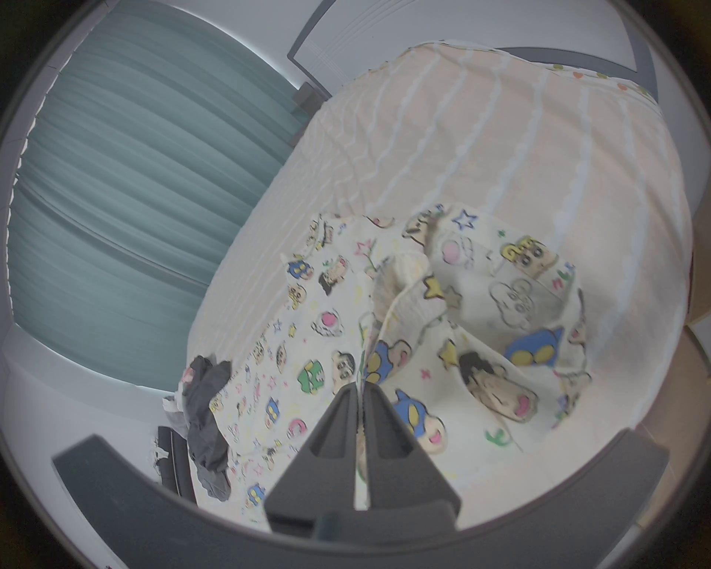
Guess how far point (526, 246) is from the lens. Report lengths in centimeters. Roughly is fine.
13 cm.
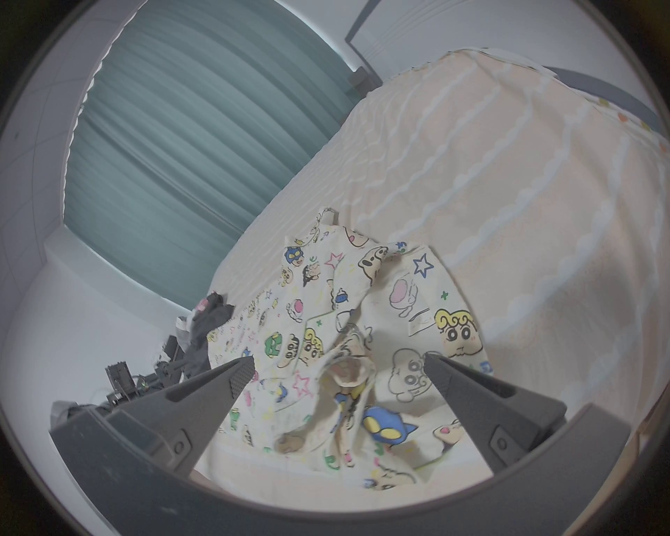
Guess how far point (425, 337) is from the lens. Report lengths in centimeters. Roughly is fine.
14 cm.
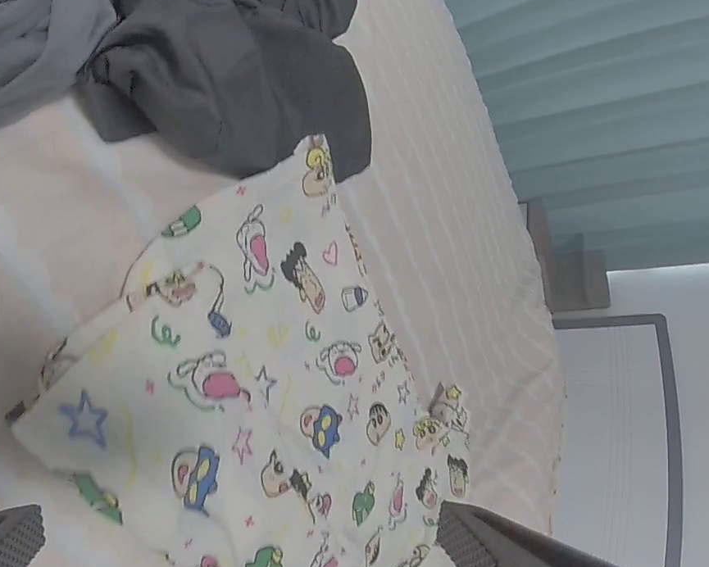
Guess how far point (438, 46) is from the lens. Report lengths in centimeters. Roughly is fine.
88 cm.
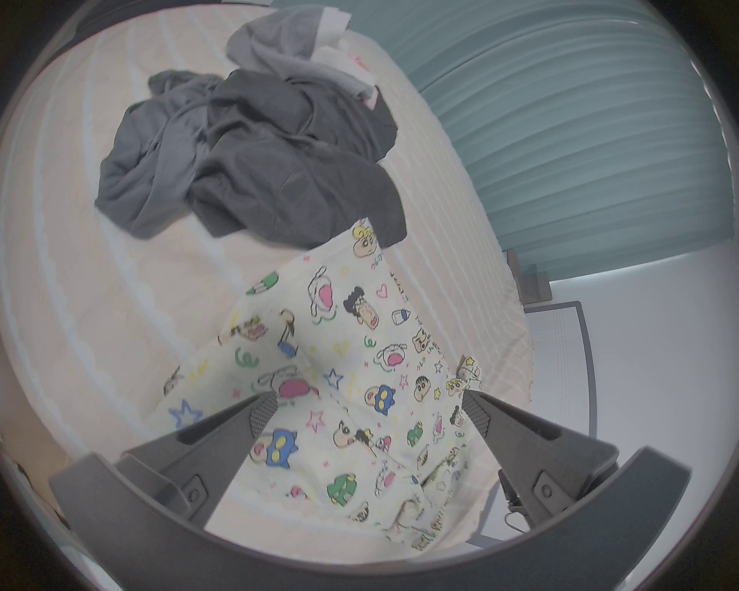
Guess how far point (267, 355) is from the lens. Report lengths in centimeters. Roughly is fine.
17 cm.
